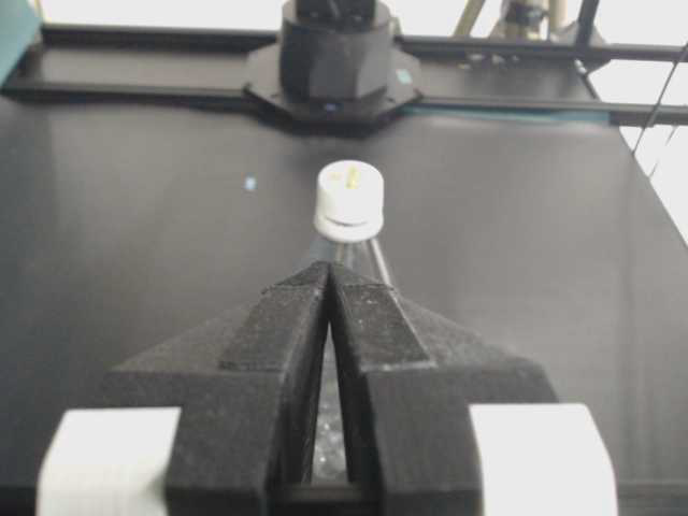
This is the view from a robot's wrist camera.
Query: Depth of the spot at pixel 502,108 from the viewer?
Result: About 67.8 cm
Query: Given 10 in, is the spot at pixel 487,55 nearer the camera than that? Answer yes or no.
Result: No
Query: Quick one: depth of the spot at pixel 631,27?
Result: About 80.7 cm
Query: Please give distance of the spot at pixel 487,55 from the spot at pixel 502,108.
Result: About 12.2 cm
